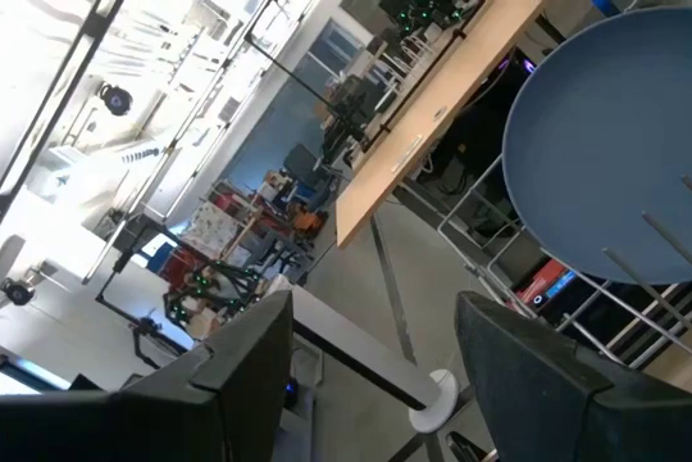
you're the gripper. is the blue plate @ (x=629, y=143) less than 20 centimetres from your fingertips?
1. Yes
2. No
2.
